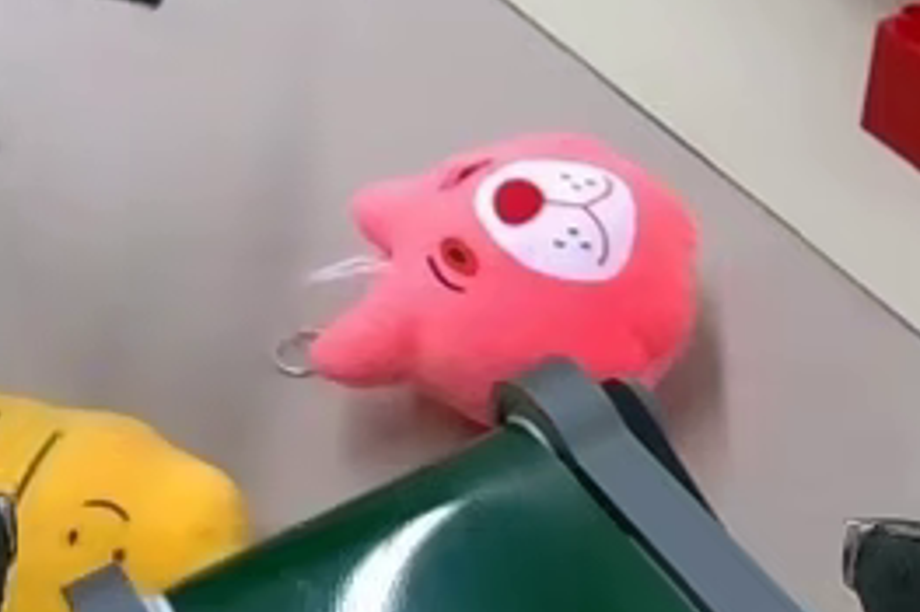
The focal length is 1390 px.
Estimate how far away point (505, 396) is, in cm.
28.0
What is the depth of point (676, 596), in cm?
24.2
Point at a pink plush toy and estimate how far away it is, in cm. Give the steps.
Position in the image: (536, 250)
Edge pixels: (332, 322), (695, 230)
Size in pixels = √((695 − 332)² + (322 − 230)²) = 374 px
Real size ≈ 9.3 cm
Distance from the camera = focal length × real size ÷ size in pixels = 1390 × 9.3 ÷ 374 = 34.6 cm
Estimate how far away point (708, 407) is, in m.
0.356
